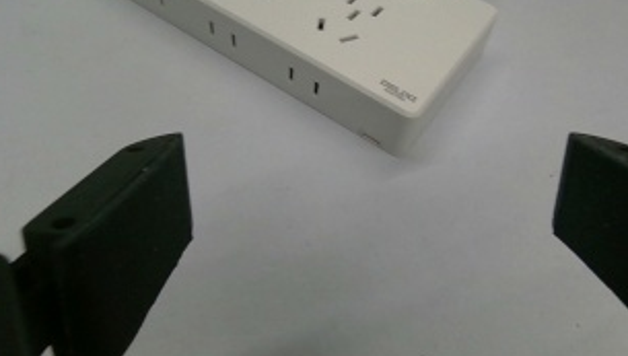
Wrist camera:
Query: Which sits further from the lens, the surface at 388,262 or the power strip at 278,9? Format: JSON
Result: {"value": "power strip at 278,9"}
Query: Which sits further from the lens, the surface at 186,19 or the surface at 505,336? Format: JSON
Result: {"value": "surface at 186,19"}
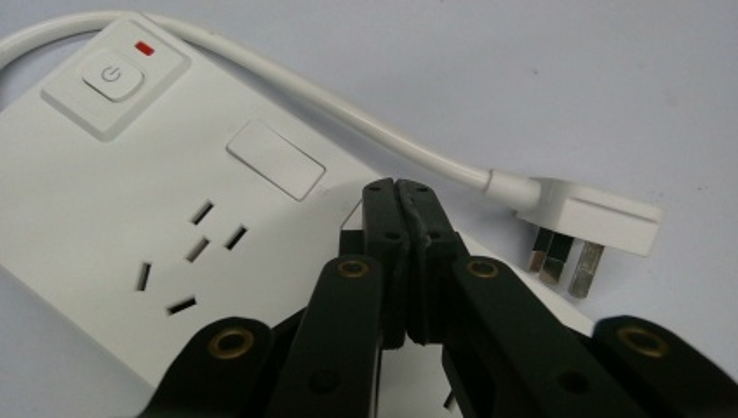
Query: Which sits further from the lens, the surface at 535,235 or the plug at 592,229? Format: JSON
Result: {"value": "surface at 535,235"}
